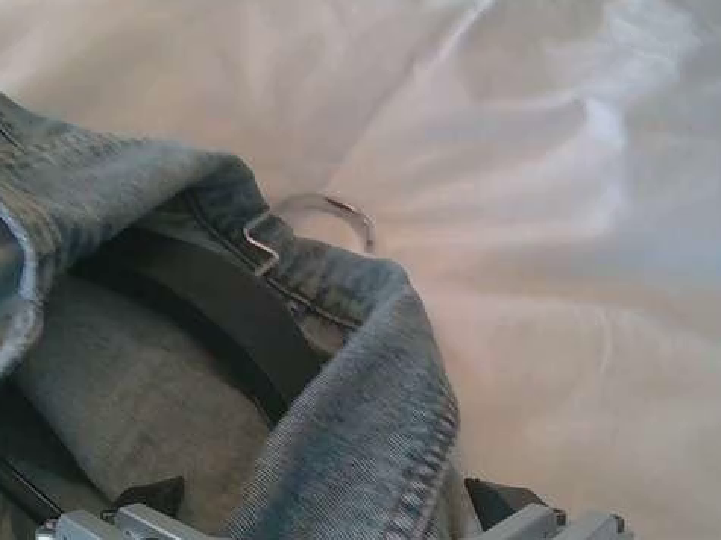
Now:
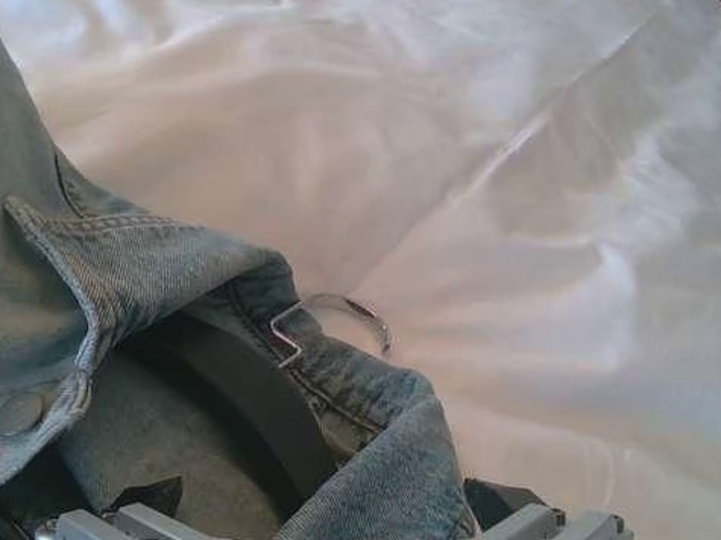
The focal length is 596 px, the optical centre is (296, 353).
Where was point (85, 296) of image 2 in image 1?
[17, 224]
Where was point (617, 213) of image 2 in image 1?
[603, 62]
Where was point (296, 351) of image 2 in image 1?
[272, 257]
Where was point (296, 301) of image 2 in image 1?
[264, 205]
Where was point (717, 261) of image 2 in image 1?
[718, 100]
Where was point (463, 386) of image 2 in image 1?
[446, 269]
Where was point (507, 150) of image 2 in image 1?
[477, 8]
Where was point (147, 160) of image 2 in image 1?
[83, 74]
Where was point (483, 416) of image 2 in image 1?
[469, 297]
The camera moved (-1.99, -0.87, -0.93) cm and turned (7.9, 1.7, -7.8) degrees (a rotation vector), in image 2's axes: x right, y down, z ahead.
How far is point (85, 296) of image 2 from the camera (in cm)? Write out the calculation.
Match in image 1: (17, 224)
Lens distortion: small
Corrected for the turn = (17, 224) rotated by (-7.9, -1.7, 7.8) degrees = (17, 269)
Parallax in x = 17 - 85 = -68 px
Pixels from centre = 17 - 296 = -279 px
Depth = (focal length * move right - pixels from centre * move ahead) / parallax = (596 * (-1.99) - (-279) * (-0.93)) / (-68) = (-1186.04 - 259.47) / (-68) = -1445.51 / (-68) = 21.3 cm
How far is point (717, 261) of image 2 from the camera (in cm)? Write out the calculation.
Match in image 1: (718, 100)
Lens distortion: small
Corrected for the turn = (718, 100) rotated by (-7.9, -1.7, 7.8) degrees = (699, 250)
Parallax in x = 699 - 717 = -18 px
Pixels from centre = 699 - 296 = 403 px
Depth = (focal length * move right - pixels from centre * move ahead) / parallax = (596 * (-1.99) - 403 * (-0.93)) / (-18) = (-1186.04 - (-374.79)) / (-18) = -811.25 / (-18) = 45.1 cm
